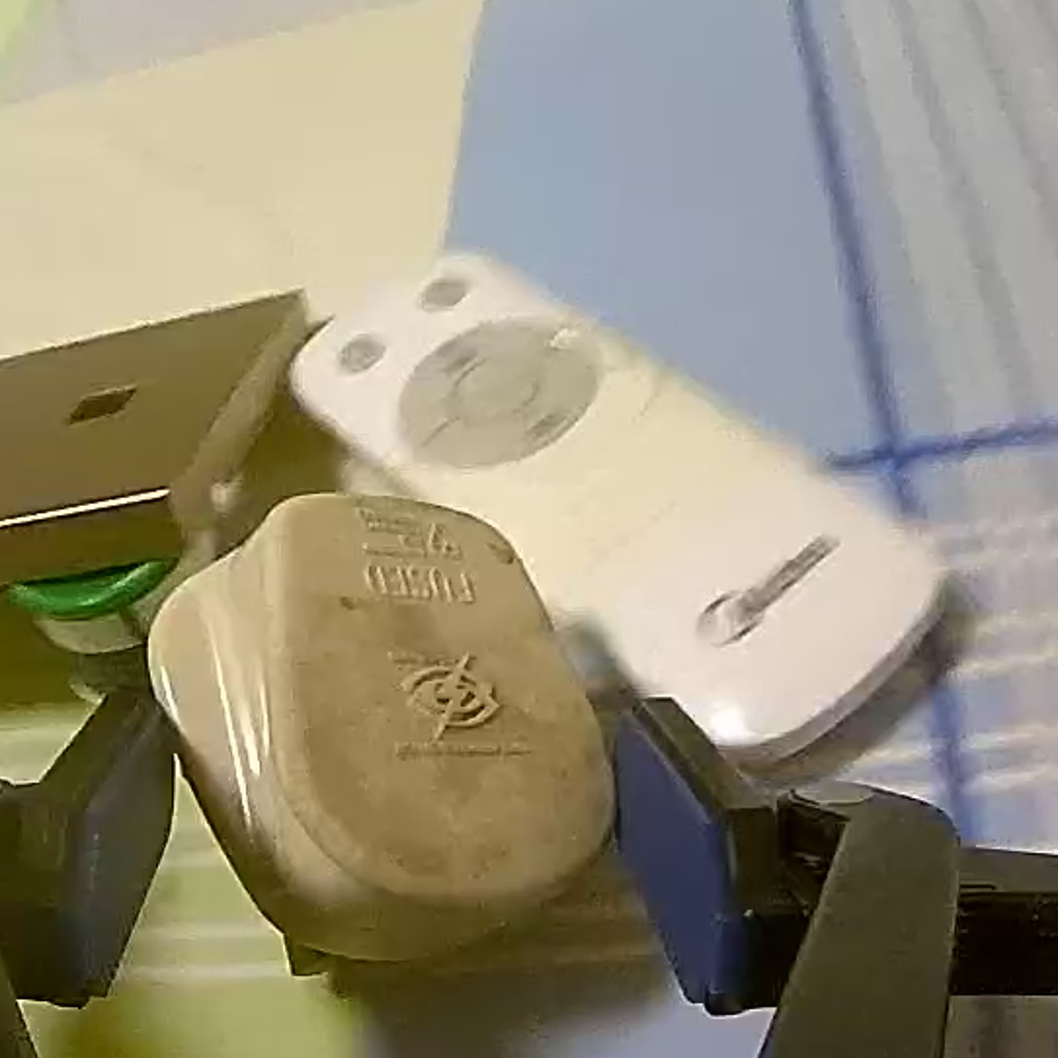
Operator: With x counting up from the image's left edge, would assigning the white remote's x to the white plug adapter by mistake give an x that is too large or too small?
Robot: too large
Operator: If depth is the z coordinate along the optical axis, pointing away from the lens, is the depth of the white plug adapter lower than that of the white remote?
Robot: yes
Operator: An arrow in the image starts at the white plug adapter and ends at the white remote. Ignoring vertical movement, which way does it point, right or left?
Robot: right
